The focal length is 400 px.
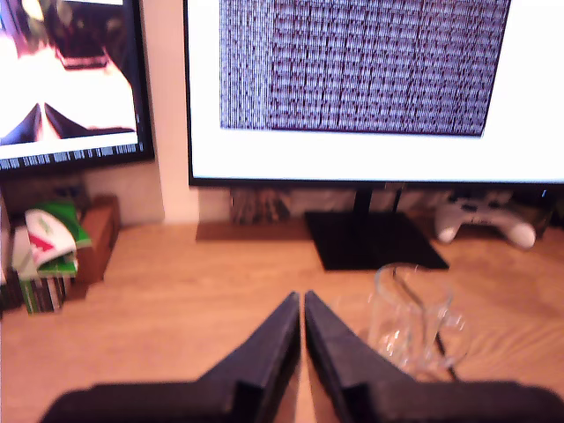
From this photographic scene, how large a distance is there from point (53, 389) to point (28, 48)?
1.108ft

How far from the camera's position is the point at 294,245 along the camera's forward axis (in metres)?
0.614

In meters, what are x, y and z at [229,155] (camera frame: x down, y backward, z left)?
(-0.080, -0.497, 0.078)

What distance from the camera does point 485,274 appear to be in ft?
1.908

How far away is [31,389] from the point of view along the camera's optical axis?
1.142ft

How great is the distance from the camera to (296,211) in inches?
27.75

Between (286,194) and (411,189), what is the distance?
8.38 inches

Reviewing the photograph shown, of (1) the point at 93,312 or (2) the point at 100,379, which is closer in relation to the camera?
(2) the point at 100,379

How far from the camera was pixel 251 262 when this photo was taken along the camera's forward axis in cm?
56.3

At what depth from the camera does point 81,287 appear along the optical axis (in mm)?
483

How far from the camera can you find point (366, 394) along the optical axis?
0.058 m

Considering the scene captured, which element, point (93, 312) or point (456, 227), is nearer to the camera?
point (93, 312)

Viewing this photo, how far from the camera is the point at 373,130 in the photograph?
51.2 centimetres

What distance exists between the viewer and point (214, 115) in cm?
47.4

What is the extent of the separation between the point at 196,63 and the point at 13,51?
180 millimetres

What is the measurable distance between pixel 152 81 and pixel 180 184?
0.157 meters

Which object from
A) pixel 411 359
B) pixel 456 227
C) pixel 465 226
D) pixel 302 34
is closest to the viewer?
pixel 411 359

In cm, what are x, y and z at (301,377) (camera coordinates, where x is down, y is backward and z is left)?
(15.3, -38.5, -0.9)

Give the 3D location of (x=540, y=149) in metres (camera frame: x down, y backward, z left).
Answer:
(-0.098, -0.558, -0.346)

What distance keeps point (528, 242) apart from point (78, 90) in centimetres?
67.8

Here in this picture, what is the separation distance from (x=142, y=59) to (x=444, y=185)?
17.04 inches

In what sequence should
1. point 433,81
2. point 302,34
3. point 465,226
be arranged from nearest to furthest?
point 302,34 < point 433,81 < point 465,226

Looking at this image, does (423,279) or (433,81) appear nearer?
(433,81)
